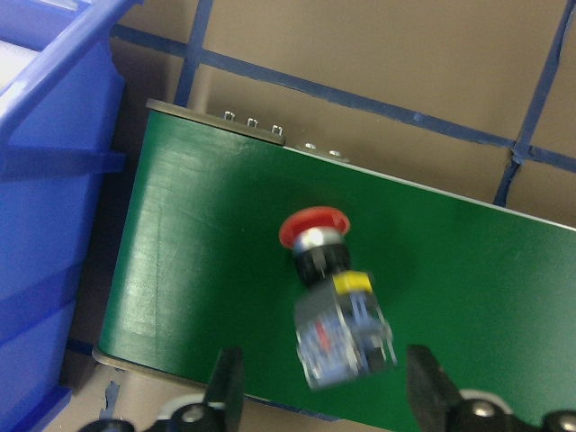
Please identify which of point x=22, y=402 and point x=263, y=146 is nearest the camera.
point x=263, y=146
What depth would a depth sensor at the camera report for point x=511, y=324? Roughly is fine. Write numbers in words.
two hundred forty-five millimetres
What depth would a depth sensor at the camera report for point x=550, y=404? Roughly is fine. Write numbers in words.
two hundred fifty millimetres
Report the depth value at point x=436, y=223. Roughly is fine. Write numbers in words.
two hundred thirty-eight millimetres
